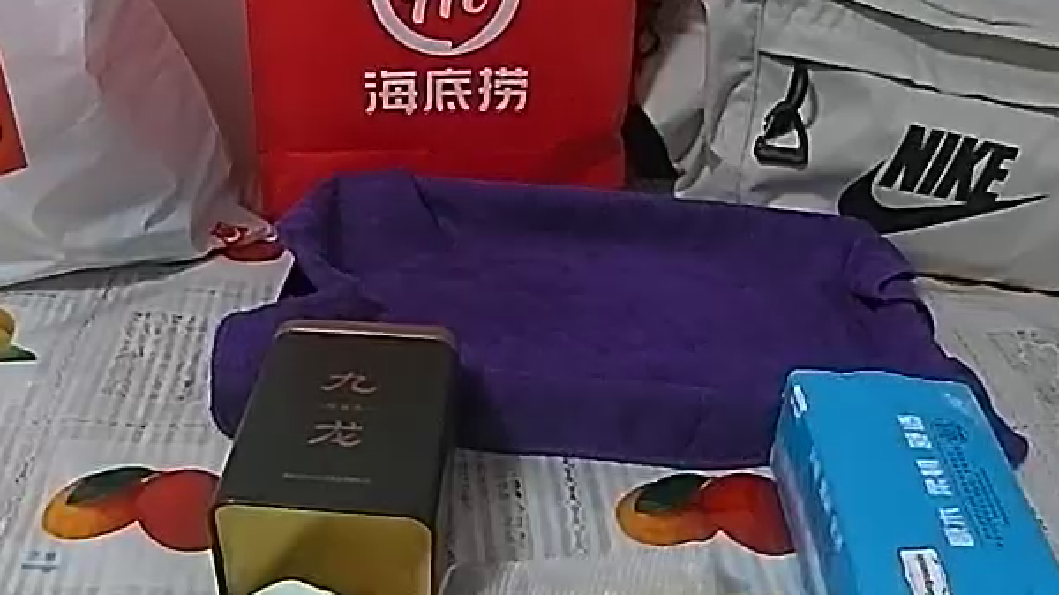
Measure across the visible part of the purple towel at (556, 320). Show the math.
Real size ≈ 33.9 cm
Opposite edges: (279, 299), (941, 351)
Size in pixels = √((941 - 279)² + (351 - 299)²) = 664 px
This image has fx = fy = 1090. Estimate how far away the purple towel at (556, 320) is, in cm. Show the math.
Depth = focal length · real size / size in pixels = 1090 · 33.9 / 664 = 55.6 cm
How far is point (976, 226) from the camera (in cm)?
62.6
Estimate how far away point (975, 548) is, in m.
0.359
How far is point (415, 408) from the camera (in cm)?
41.2
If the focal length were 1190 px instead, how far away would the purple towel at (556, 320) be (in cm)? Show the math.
Depth = focal length · real size / size in pixels = 1190 · 33.9 / 664 = 60.8 cm
